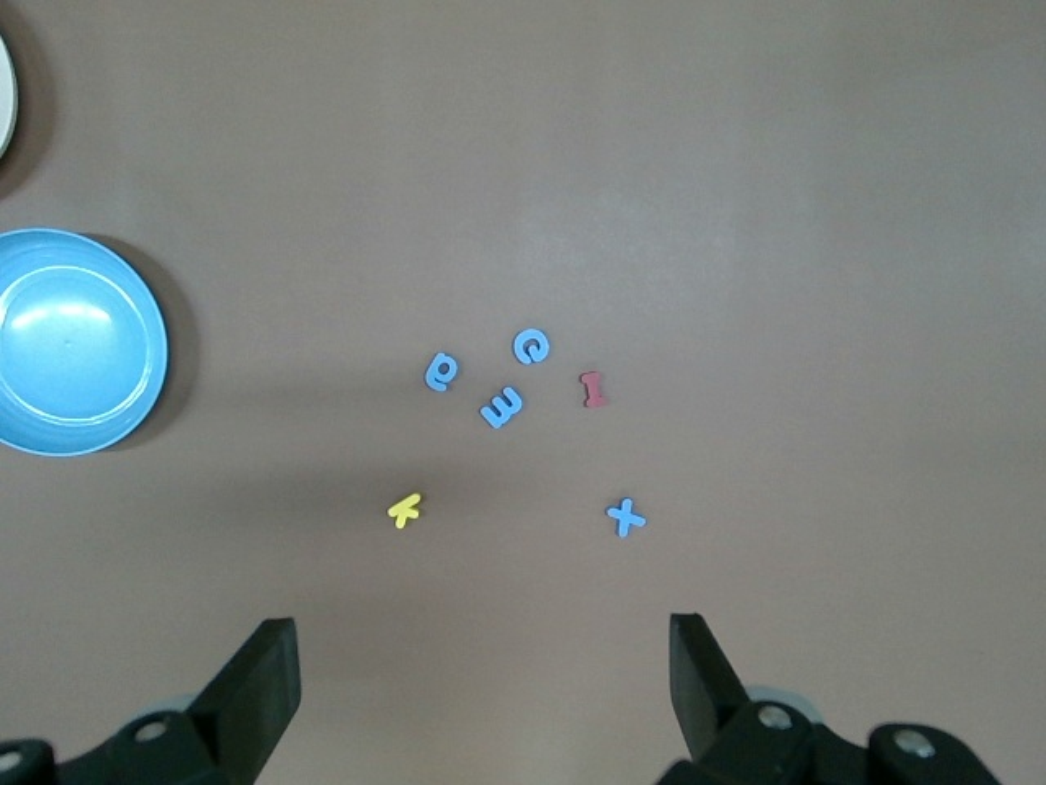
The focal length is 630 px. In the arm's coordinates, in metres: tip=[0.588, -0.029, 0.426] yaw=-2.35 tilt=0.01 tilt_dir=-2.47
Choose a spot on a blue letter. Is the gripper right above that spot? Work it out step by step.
Blue letter: pixel (499, 412)
Where the gripper would land: (505, 406)
Offset right in the picture: about -0.006 m
Offset up in the picture: about -0.006 m
Picture right, in the arm's axes = (cos(yaw), sin(yaw)) = (cos(-2.35), sin(-2.35)) = (-0.703, -0.711)
Picture up, in the arm's axes = (-sin(yaw), cos(yaw)) = (0.711, -0.703)
Move = offset right * picture right + offset up * picture up = -0.006 * (-0.703, -0.711) + (-0.006) * (0.711, -0.703) = (0.000, 0.008) m
Target = tip + move = (0.588, -0.029) + (0.000, 0.008) = (0.588, -0.021) m
Distance to move = sqrt(0.000^2 + 0.008^2) = 0.008 m
Lined up (within 0.02 m)? 0.008 < 0.02, so yes
